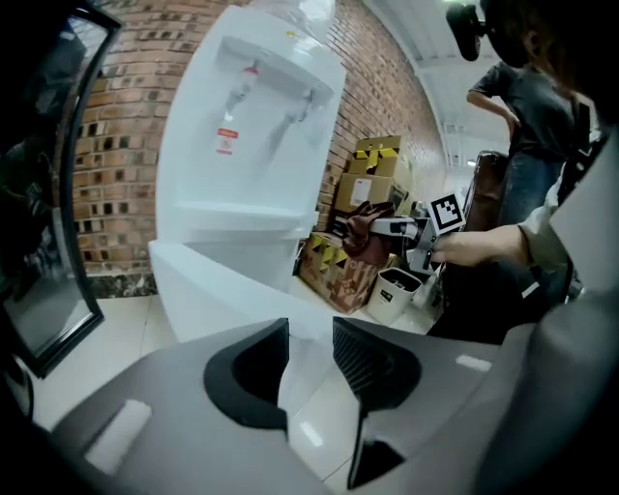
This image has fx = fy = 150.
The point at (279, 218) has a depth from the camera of 0.267 metres.
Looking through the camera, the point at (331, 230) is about 0.971 metres away.
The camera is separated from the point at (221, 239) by 0.221 metres.
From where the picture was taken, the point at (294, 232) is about 0.315 metres away.
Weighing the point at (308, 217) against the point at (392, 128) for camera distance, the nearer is the point at (308, 217).
